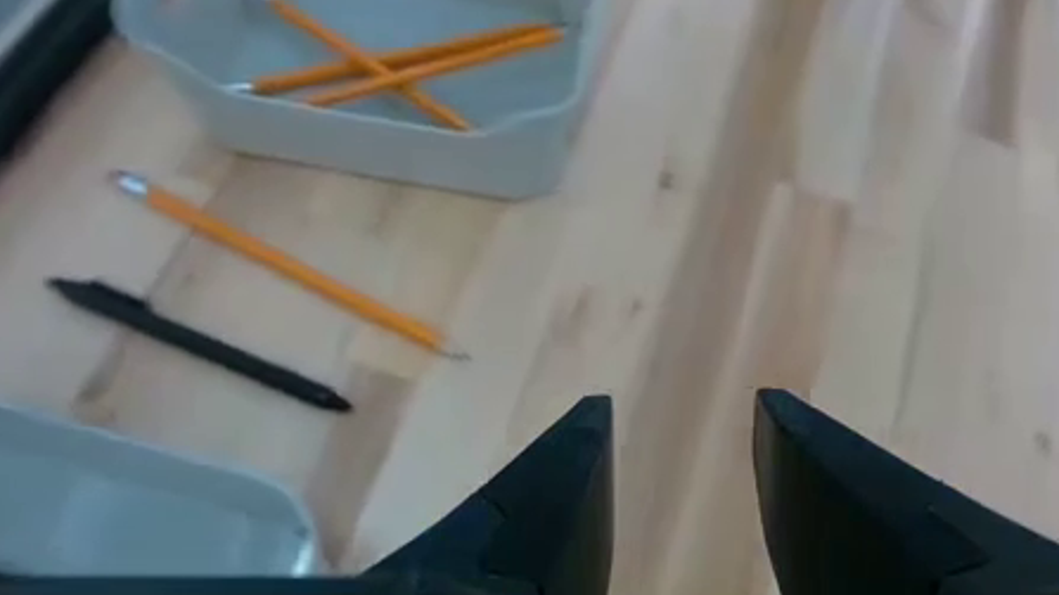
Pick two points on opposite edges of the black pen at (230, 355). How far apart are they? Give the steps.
Real size ≈ 14.3 cm
Edge pixels: (54, 278), (349, 408)
Size in the image = √((349 - 54)² + (408 - 278)²) = 322 px
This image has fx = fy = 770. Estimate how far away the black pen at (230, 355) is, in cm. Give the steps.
Distance from the camera = focal length · real size / size in the image = 770 · 14.3 / 322 = 34.2 cm
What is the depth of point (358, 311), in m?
0.355
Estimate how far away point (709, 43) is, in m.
0.455
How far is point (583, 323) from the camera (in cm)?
37.1
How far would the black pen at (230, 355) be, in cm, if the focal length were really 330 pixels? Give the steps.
Distance from the camera = focal length · real size / size in the image = 330 · 14.3 / 322 = 14.7 cm
